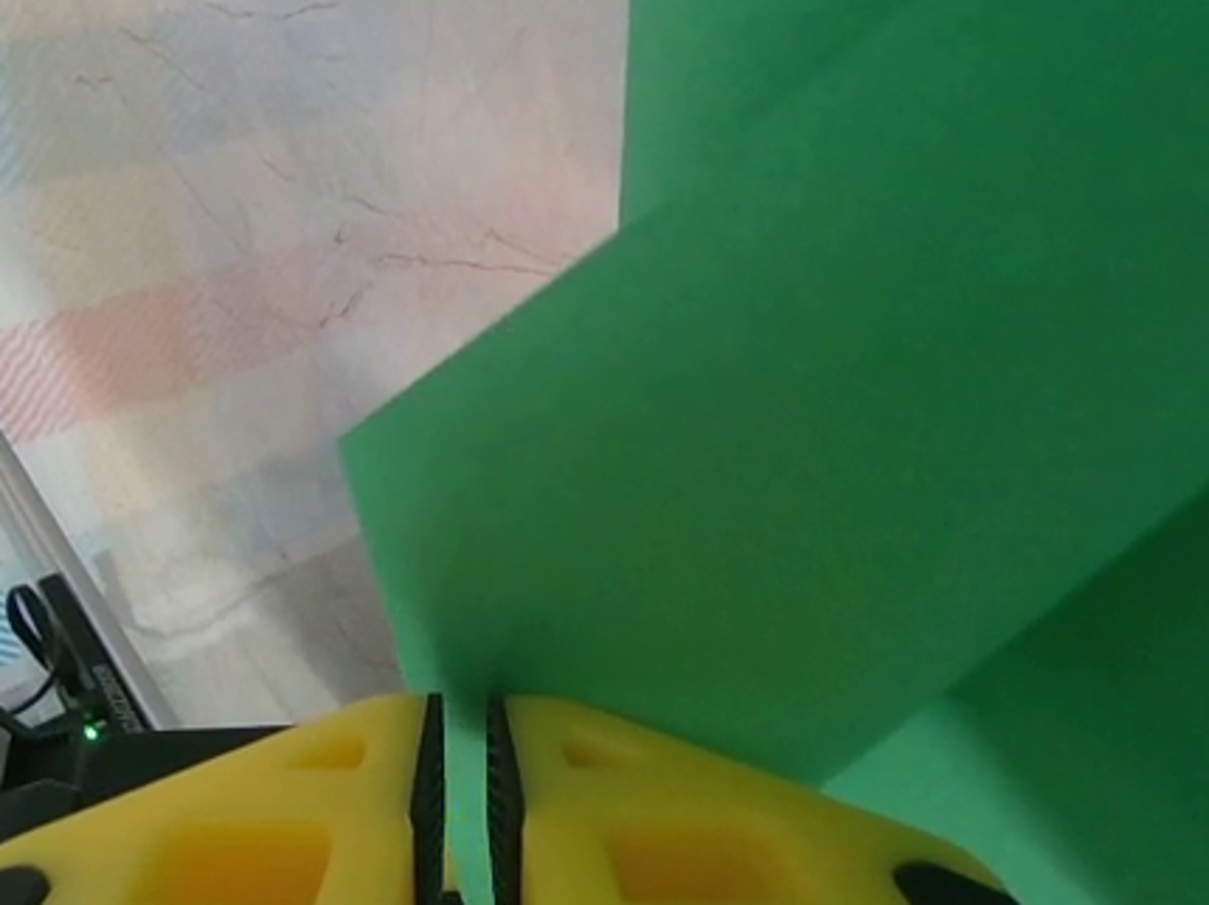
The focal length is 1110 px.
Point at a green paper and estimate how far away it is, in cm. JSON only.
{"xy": [1002, 288], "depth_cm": 6.5}
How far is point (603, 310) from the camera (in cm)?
8.0
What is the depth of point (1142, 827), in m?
0.08
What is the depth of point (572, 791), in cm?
7.1
